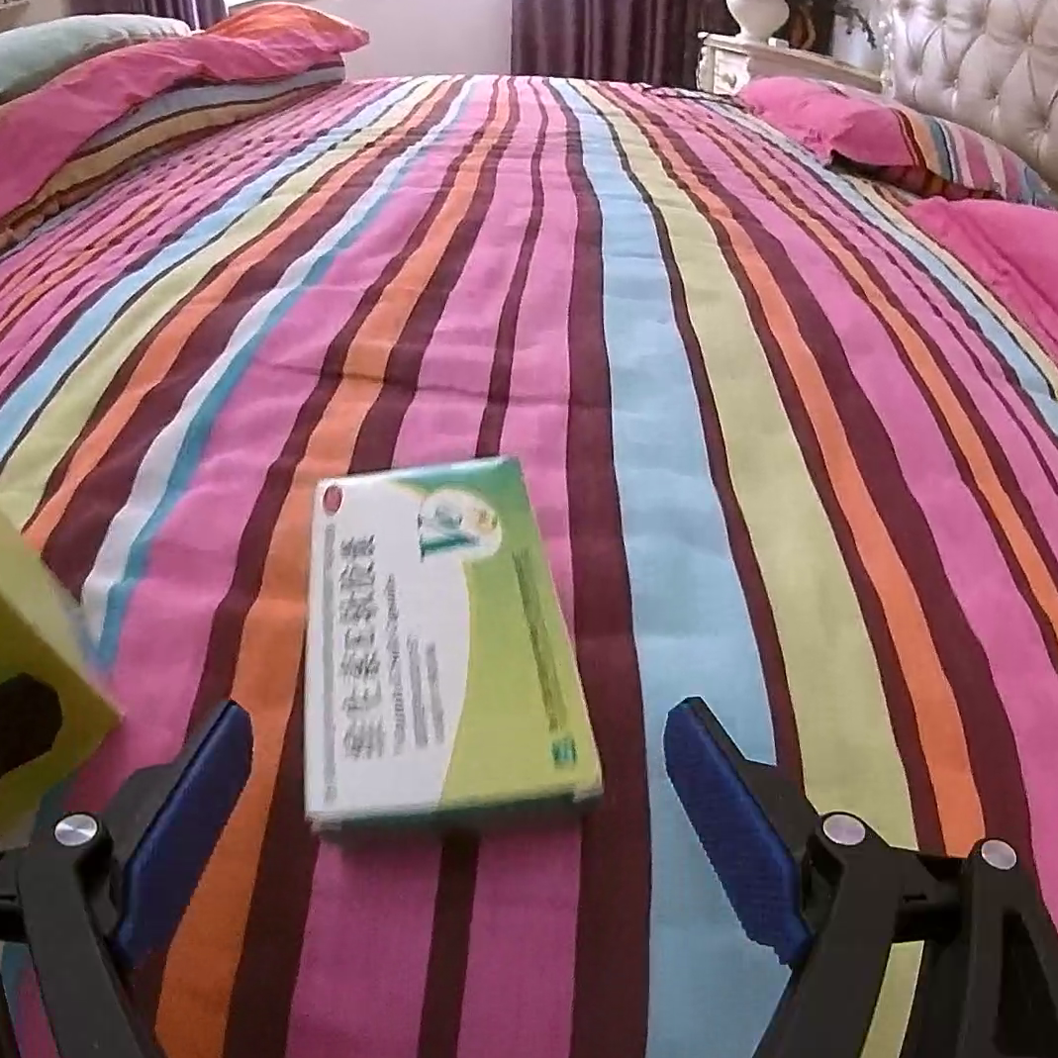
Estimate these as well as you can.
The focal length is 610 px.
(1) The folded quilt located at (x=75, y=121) is how far from the camera, in cm? Number only.
Solution: 44
(2) I'm curious how wide the flat green-and-white medicine pack is. In cm, please. Number only.
Solution: 5
(3) Could you check which is nearer to the camera, the flat green-and-white medicine pack or the bedspread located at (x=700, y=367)?
Solution: flat green-and-white medicine pack
